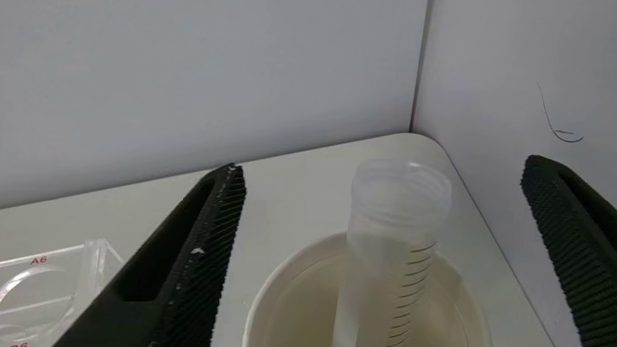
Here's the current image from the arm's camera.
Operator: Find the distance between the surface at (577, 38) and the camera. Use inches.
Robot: 5.8 in.
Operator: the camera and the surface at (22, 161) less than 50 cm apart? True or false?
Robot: True.
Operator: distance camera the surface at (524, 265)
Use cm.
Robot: 21.6 cm.
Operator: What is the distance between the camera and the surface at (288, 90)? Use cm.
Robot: 28.8 cm.
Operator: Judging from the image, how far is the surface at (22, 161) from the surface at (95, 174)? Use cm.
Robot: 4.1 cm.
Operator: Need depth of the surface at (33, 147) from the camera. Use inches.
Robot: 11.1 in.
